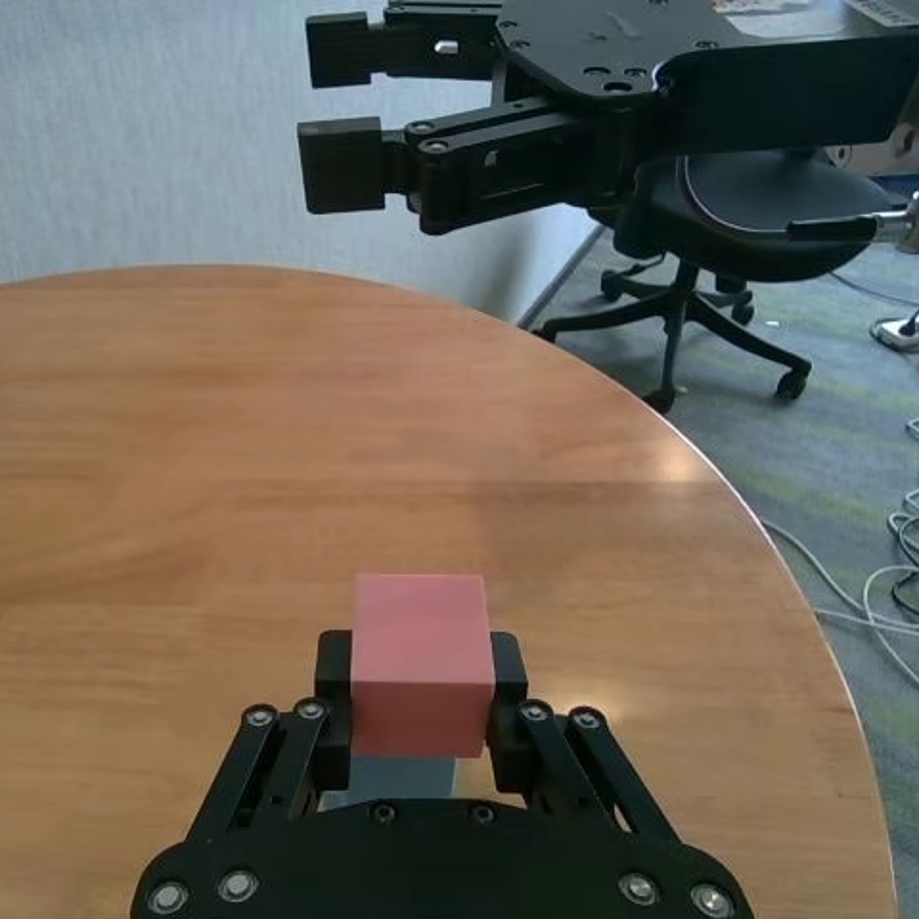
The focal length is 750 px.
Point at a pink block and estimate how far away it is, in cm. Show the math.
Position in the image: (424, 659)
Endpoints: (422, 575), (422, 755)
Span in the image = 755 - 575 = 180 px
Real span: about 4.1 cm
Depth = focal length * real span / span in the image = 750 * 4.1 / 180 = 17.1 cm
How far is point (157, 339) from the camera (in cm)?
45.2
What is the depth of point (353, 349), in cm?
44.1
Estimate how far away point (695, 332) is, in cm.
195.3
